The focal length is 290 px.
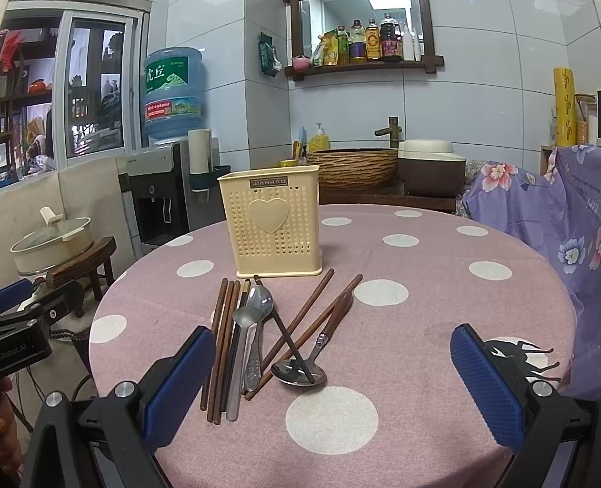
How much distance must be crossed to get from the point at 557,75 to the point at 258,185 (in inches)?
50.64

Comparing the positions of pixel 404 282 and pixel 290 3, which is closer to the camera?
pixel 404 282

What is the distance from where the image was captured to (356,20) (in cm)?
106.3

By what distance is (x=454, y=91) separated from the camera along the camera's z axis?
1.082 metres

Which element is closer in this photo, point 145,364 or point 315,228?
point 145,364

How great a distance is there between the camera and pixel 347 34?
1.121m

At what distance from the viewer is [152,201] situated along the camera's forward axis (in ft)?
3.730

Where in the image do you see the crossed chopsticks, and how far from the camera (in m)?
[298, 320], 0.325 m

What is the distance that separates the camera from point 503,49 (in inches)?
35.06

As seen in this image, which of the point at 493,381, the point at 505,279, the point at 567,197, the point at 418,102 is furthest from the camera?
the point at 418,102

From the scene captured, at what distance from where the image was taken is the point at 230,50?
1.026m

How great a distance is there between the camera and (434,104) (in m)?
1.143

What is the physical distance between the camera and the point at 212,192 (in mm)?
1201

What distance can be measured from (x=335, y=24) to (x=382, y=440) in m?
1.616

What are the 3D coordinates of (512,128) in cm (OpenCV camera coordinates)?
(96.7, -54.9, 102.1)

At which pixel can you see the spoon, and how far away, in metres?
(297,371), 0.236 metres

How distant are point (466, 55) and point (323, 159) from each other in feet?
2.890

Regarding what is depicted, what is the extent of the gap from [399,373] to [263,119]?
122.7 centimetres

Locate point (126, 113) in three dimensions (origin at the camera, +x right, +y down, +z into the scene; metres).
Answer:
(-0.816, -0.588, 1.075)
